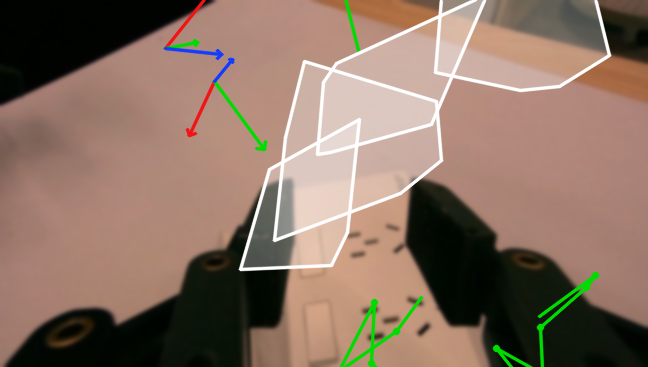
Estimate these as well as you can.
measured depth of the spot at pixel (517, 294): 5.9 centimetres
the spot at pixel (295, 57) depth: 36.3 centimetres
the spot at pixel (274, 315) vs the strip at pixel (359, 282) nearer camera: The spot at pixel (274, 315)
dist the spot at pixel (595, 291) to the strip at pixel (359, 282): 13.2 centimetres
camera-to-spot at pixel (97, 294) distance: 21.3 centimetres
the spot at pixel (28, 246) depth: 24.2 centimetres
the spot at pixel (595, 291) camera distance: 18.3 centimetres
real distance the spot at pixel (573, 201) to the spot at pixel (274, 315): 22.9 centimetres
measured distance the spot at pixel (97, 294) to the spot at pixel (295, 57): 28.2 centimetres
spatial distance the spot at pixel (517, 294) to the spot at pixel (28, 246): 31.2 centimetres
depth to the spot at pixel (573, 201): 21.9 centimetres
